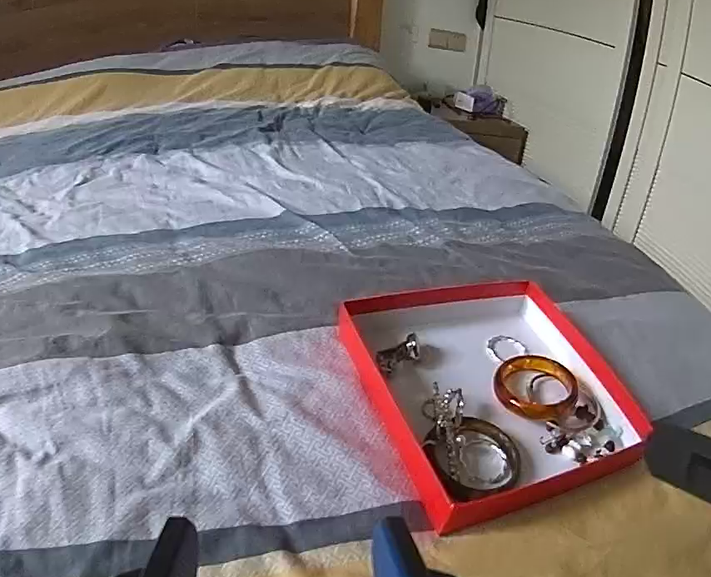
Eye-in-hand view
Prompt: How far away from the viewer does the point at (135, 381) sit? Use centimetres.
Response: About 37.3 cm

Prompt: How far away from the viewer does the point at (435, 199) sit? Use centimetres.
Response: About 78.6 cm

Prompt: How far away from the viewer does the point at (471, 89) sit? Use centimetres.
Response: About 190.4 cm

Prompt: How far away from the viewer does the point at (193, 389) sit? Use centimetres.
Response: About 37.9 cm

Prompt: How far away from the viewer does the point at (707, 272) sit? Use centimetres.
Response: About 119.1 cm

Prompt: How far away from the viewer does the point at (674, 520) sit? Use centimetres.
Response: About 31.6 cm

